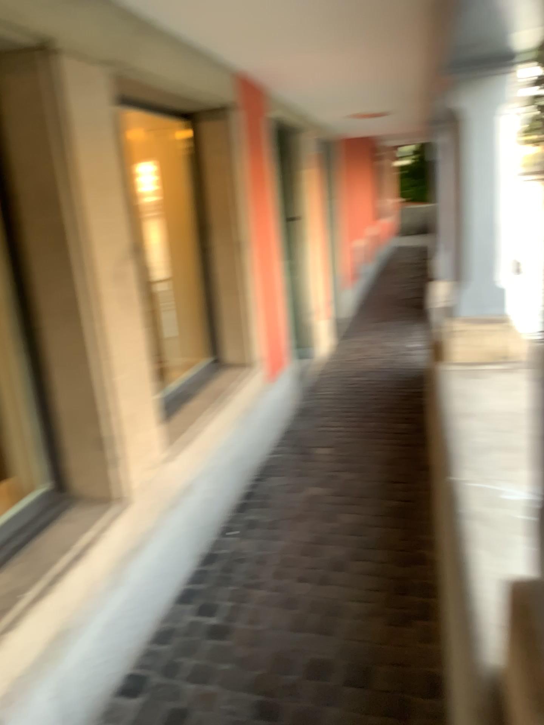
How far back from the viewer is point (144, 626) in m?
2.04

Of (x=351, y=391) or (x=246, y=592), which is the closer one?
(x=246, y=592)

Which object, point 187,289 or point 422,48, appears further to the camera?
point 187,289

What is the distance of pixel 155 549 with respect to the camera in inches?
83.0

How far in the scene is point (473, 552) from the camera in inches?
47.8

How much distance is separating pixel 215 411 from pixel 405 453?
1171 mm

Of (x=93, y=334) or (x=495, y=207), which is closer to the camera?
(x=93, y=334)

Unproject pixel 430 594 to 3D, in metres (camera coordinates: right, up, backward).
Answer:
(0.57, -0.85, -2.18)

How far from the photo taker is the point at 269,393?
3566mm

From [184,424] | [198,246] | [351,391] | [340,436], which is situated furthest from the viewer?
[351,391]

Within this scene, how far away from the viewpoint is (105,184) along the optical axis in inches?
72.9

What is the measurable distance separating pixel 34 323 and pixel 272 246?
1969 millimetres

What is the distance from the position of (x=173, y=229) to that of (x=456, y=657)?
2831mm

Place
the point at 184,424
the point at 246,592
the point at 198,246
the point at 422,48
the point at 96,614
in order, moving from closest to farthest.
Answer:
the point at 96,614, the point at 246,592, the point at 184,424, the point at 422,48, the point at 198,246

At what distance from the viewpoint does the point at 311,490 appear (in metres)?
3.00

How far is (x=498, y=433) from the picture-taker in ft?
5.76

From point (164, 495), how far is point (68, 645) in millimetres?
646

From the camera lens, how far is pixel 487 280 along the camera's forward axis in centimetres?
238

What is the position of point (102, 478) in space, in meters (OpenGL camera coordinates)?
(-0.56, -0.39, -1.97)

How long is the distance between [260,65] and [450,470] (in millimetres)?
2304

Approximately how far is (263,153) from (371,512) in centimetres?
198

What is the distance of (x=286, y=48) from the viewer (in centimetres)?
270

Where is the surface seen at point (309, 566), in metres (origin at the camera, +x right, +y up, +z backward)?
(0.14, -0.82, -2.39)
